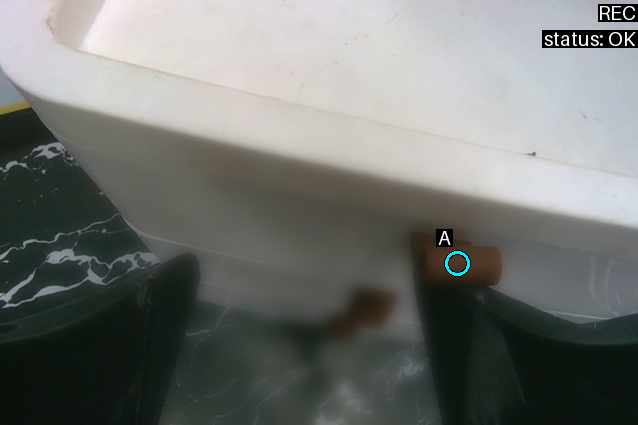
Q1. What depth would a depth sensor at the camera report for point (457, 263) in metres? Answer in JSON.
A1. {"result_m": 0.104}

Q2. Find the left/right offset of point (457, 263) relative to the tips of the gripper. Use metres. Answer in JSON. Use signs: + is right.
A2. {"right_m": 0.044}

